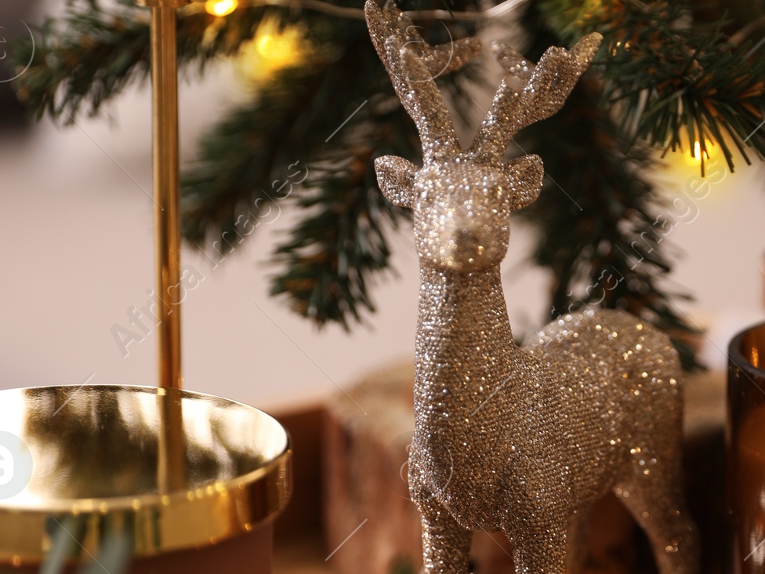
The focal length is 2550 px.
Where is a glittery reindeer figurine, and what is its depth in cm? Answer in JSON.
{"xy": [536, 393], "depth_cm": 50.7}
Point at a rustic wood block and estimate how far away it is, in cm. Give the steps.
Location: (395, 522)
Opposite edges: (324, 484), (723, 511)
Size in the image = sqrt((723 - 324)^2 + (511 - 484)^2) = 400 px
True size: about 9.5 cm
Distance from the camera = focal length * true size / size in the image = 2550 * 9.5 / 400 = 60.6 cm
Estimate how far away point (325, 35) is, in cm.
60.7
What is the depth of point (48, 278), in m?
0.790
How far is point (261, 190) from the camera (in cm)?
61.8
